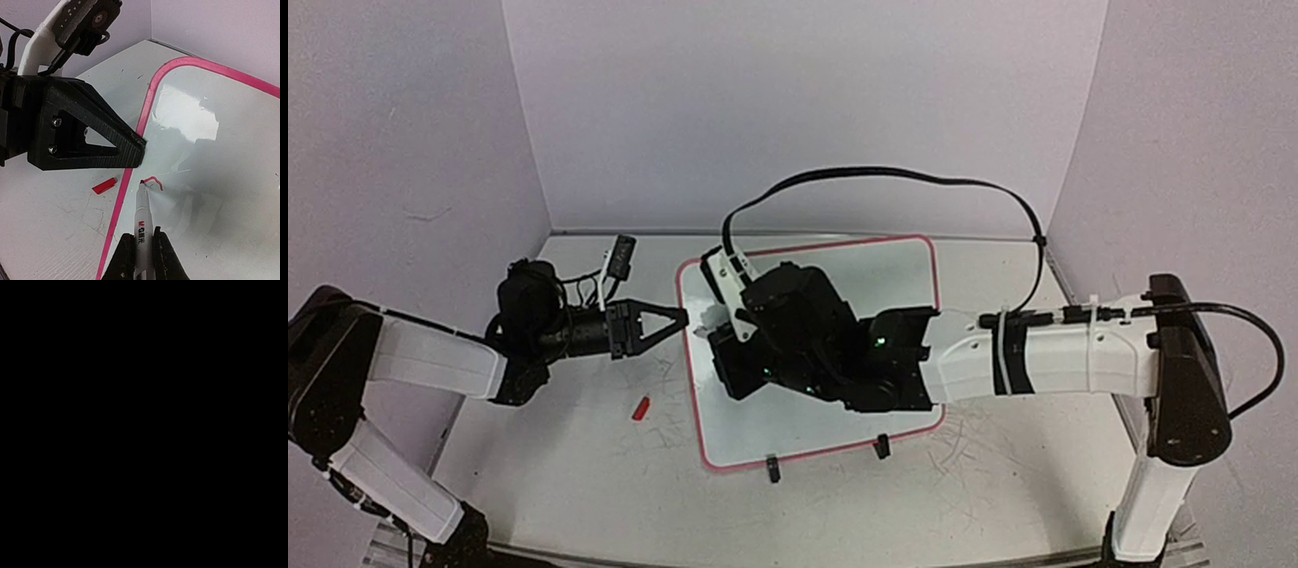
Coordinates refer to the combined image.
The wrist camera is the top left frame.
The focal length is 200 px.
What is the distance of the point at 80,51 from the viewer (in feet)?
0.453

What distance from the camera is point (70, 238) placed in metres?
0.282

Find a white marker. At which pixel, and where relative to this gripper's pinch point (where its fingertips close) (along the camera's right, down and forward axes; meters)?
(142, 224), offset (-0.002, -0.007, 0.004)

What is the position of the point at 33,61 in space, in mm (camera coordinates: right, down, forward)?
(-80, -59, 128)

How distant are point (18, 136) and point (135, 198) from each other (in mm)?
99

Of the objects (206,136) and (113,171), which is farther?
(113,171)

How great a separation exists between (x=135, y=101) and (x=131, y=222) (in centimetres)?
34.4

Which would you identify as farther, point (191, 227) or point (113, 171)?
point (113, 171)

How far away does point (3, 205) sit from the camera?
31.7 centimetres

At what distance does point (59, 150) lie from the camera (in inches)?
5.60

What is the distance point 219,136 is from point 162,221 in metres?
0.078

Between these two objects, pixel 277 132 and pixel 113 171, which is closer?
pixel 277 132

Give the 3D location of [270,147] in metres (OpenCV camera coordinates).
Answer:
(0.081, 0.005, 0.106)

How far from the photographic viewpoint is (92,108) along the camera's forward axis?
5.18 inches

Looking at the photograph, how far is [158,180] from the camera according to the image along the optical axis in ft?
0.463

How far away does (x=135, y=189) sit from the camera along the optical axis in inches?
5.89

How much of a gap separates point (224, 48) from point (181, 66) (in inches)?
20.20

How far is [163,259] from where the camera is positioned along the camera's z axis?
0.217 feet
